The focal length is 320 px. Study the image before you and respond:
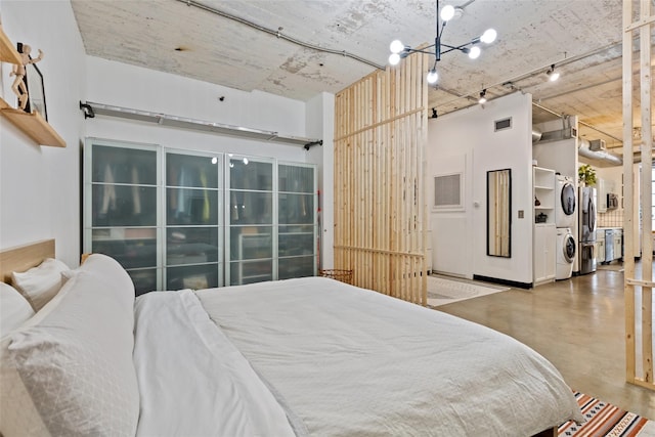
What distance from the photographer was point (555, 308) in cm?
412

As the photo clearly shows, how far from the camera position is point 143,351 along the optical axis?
3.99ft

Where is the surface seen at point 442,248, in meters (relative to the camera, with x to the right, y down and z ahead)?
(2.33, 0.60, 6.55)

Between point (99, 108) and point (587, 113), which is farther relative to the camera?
point (587, 113)

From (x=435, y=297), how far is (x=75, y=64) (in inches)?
198

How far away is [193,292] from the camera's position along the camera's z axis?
2.28 m

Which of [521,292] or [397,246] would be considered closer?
[397,246]

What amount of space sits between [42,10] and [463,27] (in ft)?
11.7

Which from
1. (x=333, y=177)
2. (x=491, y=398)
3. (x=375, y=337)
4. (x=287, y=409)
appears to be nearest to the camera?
(x=287, y=409)

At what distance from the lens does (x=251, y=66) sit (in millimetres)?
4133

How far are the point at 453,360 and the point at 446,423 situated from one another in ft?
0.83

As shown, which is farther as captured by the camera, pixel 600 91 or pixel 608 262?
pixel 608 262

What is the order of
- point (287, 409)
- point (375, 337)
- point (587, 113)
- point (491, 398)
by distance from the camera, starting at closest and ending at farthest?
point (287, 409) < point (491, 398) < point (375, 337) < point (587, 113)

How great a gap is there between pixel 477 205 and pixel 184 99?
514 centimetres

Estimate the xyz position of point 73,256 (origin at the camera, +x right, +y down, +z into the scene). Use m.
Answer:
(-2.26, 0.34, 2.87)

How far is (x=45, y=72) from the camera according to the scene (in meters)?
2.07

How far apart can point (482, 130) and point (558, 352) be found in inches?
166

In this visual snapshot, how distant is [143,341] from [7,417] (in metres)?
0.72

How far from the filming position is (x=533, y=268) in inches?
210

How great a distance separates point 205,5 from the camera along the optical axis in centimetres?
299

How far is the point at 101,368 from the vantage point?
30.5 inches

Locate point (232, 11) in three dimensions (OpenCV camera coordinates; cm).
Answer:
(-91, -199, 311)

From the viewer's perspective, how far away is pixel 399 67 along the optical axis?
12.9ft
